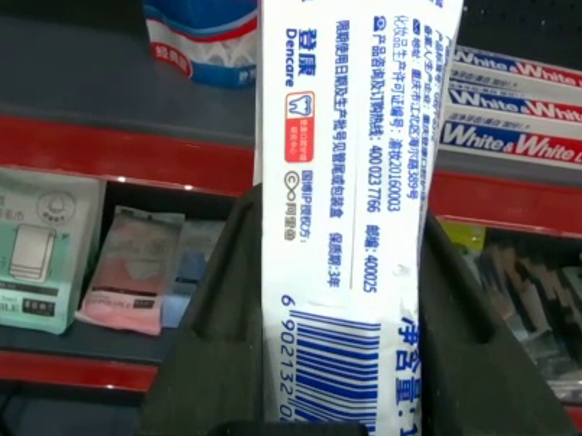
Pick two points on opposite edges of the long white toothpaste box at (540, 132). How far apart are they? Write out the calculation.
Real size: about 4.8 cm
Opposite edges: (536, 161), (546, 102)
Size in the image = sqrt((546 - 536)^2 + (161 - 102)^2) = 60 px
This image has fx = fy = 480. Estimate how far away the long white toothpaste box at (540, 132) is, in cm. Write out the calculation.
Depth = focal length * real size / size in the image = 480 * 4.8 / 60 = 38.4 cm
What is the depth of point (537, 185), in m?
0.38
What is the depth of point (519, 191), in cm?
37.8
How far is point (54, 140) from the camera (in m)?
0.35
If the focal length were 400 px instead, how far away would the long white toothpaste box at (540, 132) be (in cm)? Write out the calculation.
Depth = focal length * real size / size in the image = 400 * 4.8 / 60 = 32.0 cm
